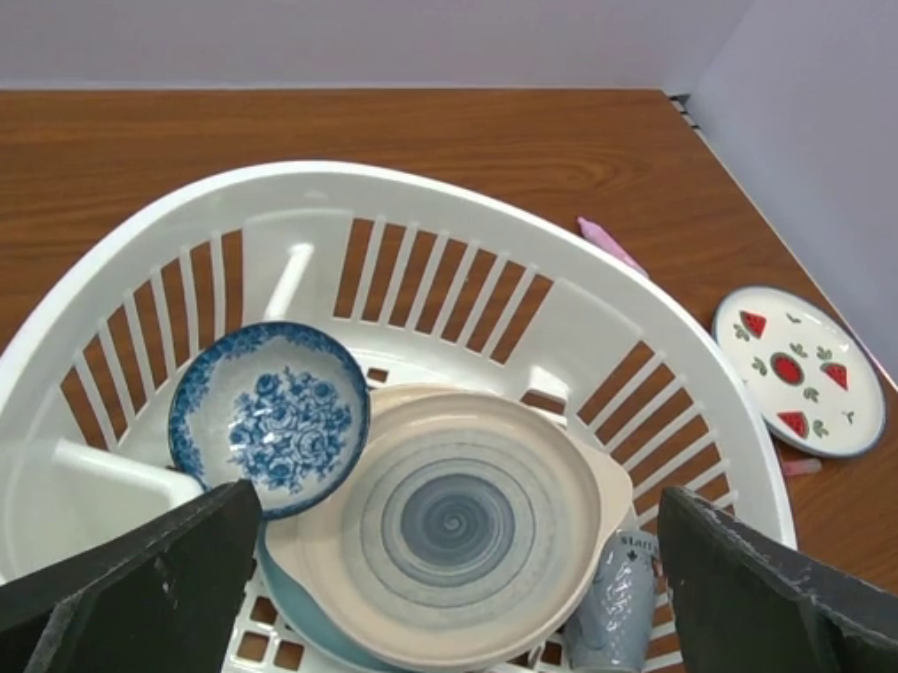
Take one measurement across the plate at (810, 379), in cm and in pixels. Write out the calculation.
Physical span ≈ 20.3 cm
Edge pixels: (754, 287), (856, 454)
Span in pixels = √((856 - 754)² + (454 - 287)²) = 196 px
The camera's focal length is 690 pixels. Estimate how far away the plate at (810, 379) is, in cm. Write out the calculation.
Distance = focal length · physical span / span in pixels = 690 · 20.3 / 196 = 71.5 cm
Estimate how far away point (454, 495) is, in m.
0.442
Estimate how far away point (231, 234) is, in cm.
44.6
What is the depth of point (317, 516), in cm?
42.3
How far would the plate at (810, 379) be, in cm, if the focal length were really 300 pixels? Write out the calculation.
Distance = focal length · physical span / span in pixels = 300 · 20.3 / 196 = 31.1 cm
